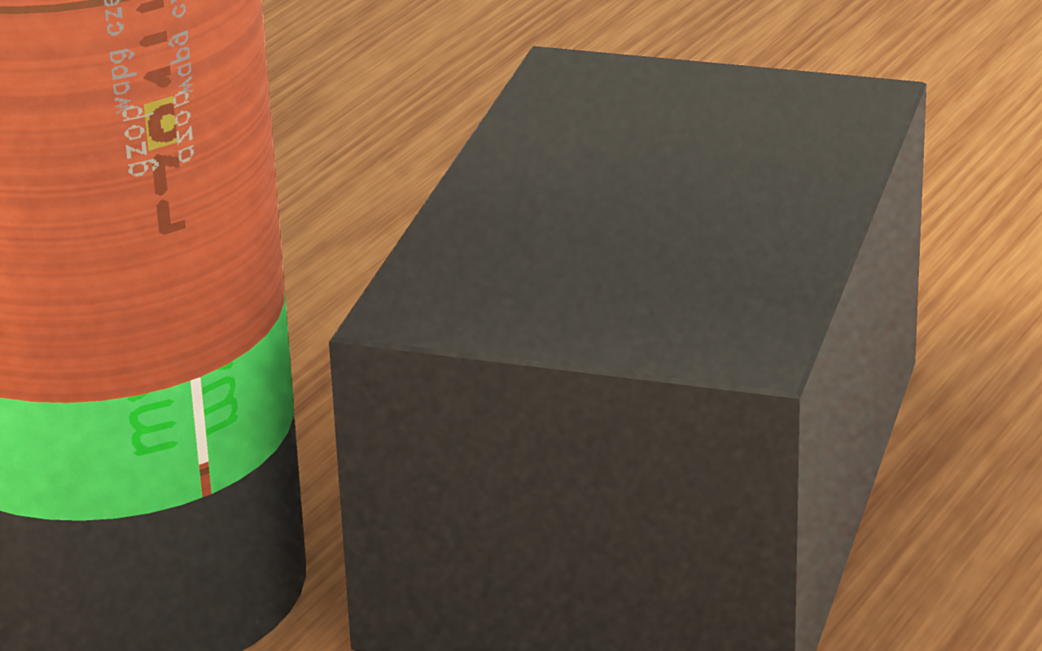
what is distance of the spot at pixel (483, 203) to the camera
613 millimeters
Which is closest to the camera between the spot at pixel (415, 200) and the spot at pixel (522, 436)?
the spot at pixel (522, 436)
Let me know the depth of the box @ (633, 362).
555 millimeters
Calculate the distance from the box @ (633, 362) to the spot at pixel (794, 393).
32 millimeters
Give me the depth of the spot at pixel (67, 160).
537 millimeters
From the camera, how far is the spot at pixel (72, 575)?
582 millimeters
